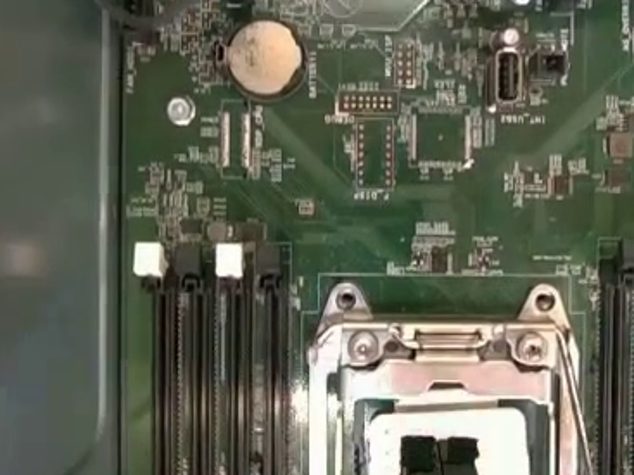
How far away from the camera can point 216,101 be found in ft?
0.635

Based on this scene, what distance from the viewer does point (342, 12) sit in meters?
0.189

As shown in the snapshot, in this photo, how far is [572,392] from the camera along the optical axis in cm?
18.8

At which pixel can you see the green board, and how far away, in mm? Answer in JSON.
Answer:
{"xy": [424, 126], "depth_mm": 189}

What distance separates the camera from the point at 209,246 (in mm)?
193

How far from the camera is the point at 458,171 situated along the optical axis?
189 mm

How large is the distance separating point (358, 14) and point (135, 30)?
6.2 centimetres

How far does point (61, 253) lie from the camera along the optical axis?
0.169m

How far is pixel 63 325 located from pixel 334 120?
0.282 ft

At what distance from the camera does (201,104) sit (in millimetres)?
194

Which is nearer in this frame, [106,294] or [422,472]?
[422,472]

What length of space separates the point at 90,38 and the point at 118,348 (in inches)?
3.28

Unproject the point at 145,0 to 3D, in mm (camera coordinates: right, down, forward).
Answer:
(-45, -63, 186)

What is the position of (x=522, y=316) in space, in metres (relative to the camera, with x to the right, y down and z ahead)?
(0.057, 0.022, 0.188)

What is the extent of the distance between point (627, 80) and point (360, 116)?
0.252 feet

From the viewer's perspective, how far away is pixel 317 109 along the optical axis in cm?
19.1

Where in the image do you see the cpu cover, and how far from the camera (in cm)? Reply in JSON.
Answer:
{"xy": [450, 377], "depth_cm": 18.5}

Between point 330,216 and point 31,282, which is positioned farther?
point 330,216
